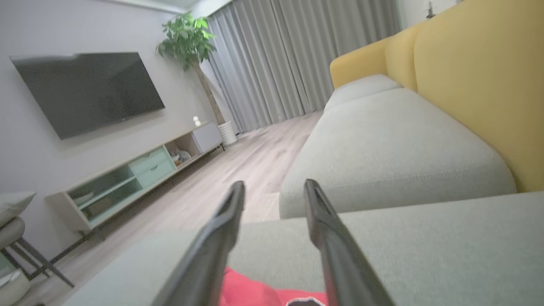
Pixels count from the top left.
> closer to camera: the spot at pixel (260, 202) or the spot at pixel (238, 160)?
Out of the spot at pixel (260, 202) and the spot at pixel (238, 160), closest to the camera is the spot at pixel (260, 202).
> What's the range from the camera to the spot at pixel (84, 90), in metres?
Looking through the camera, the spot at pixel (84, 90) is about 2.0m away.
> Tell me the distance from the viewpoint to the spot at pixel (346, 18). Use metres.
Looking through the camera, the spot at pixel (346, 18) is about 3.0m away.
